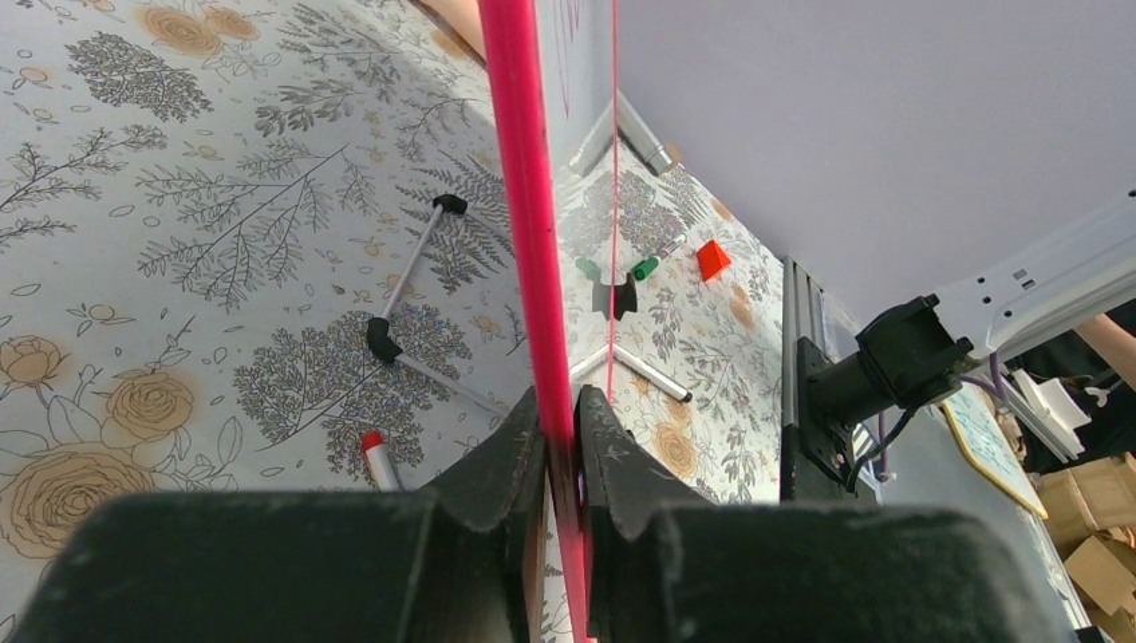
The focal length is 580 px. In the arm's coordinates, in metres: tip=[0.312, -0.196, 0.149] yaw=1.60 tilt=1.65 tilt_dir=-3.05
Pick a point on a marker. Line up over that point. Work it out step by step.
Marker: at (377, 456)
Going straight down, the gripper lands at: (359, 578)
Gap right in the image ≈ -0.010 m, after correcting for the viewing angle (in raw pixels, the point is right of the landing spot)
Gap up in the image ≈ 0.049 m
Image right, in the arm's axes = (cos(yaw), sin(yaw)) = (cos(1.60), sin(1.60)) = (-0.029, 1.000)
Image up, in the arm's axes = (-sin(yaw), cos(yaw)) = (-1.000, -0.029)
Move = gap right × image right + gap up × image up = -0.010 × (-0.029, 1.000) + 0.049 × (-1.000, -0.029) = (-0.049, -0.011) m
Target = tip + move = (0.312, -0.196) + (-0.049, -0.011) = (0.263, -0.207) m
Length of the move = √((-0.049)² + (-0.011)²) = 0.050 m
Lined up to begin with (within 0.02 m)? 0.050 ≥ 0.02, so no
